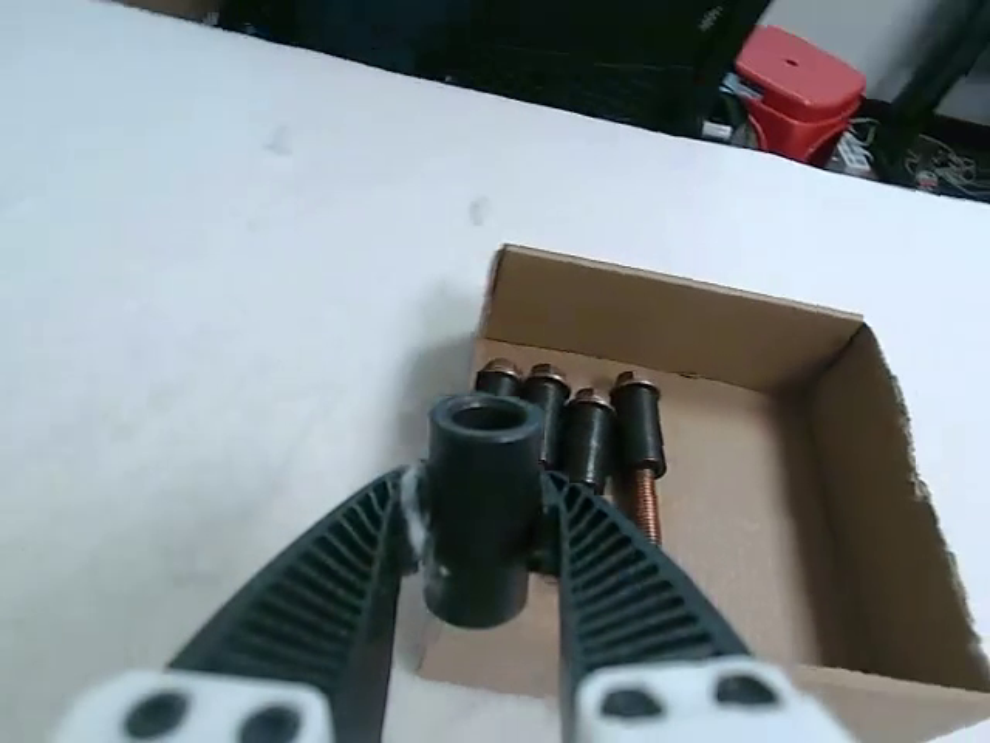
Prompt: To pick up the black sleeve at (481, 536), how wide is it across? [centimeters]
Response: About 2.2 centimeters.

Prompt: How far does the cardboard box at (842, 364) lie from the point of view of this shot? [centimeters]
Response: Estimated at 29.9 centimeters.

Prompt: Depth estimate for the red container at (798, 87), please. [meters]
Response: That's 1.320 meters.

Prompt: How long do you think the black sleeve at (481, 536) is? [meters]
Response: Best guess, 0.043 meters.

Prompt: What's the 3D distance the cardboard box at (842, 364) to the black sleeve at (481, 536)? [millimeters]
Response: I get 234 millimeters.

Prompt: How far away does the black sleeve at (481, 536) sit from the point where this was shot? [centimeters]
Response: I'd estimate 12.0 centimeters.

